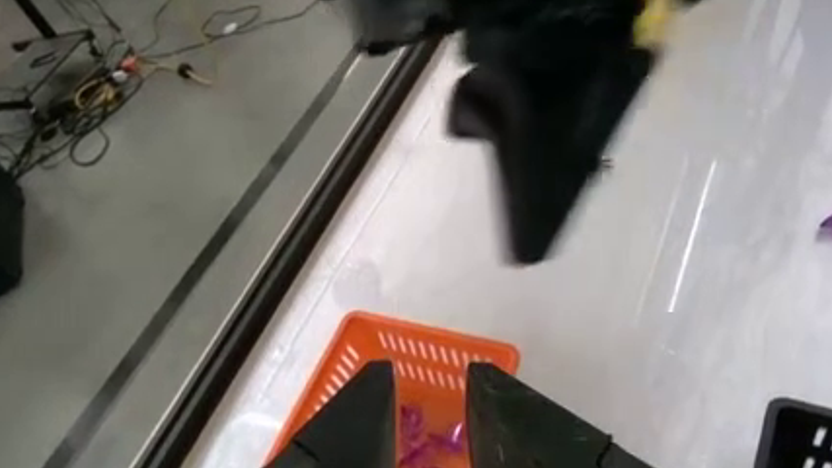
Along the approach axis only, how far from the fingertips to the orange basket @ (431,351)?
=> 24.0 cm
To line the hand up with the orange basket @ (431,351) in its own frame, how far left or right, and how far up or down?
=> right by 2.3 cm / down by 11.2 cm
